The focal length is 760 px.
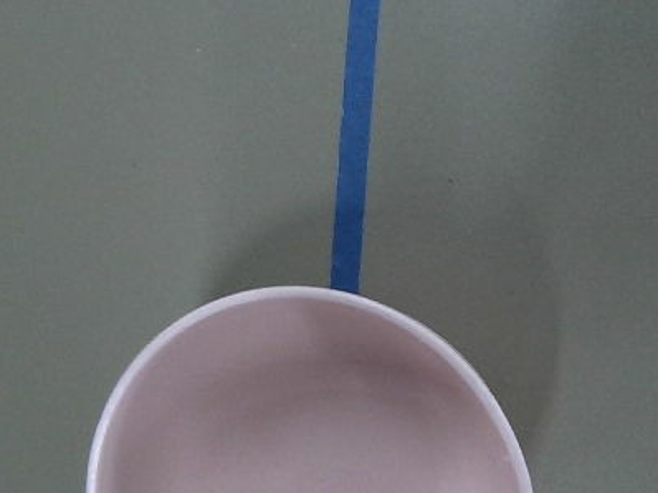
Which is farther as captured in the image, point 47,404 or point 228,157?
point 47,404

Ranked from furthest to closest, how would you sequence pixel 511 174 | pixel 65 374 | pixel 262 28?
pixel 65 374, pixel 262 28, pixel 511 174

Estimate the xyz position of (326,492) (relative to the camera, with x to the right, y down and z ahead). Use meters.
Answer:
(-0.001, 0.082, 0.255)

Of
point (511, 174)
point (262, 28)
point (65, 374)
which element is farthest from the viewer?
point (65, 374)

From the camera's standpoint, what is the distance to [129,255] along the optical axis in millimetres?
279

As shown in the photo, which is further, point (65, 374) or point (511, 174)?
point (65, 374)

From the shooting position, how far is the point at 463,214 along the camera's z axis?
243 millimetres

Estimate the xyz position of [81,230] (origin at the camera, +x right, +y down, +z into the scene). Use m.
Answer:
(-0.089, -0.006, 0.284)

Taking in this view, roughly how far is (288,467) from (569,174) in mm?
134

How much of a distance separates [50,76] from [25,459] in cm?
14.2

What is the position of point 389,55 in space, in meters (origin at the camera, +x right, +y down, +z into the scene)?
(0.020, -0.062, 0.248)

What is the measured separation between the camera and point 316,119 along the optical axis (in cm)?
25.6

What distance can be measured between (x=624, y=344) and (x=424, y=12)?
0.404ft

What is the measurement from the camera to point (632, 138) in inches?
8.94

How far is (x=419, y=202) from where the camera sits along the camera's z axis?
0.811ft

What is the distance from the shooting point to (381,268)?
252mm

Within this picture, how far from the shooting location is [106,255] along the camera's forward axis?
0.282 metres

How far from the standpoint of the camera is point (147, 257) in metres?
0.277

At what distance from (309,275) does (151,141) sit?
2.93 inches

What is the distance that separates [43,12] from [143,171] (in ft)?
0.228

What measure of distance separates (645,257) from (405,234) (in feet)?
0.248

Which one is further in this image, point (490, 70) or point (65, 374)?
point (65, 374)

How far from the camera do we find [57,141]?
11.25 inches
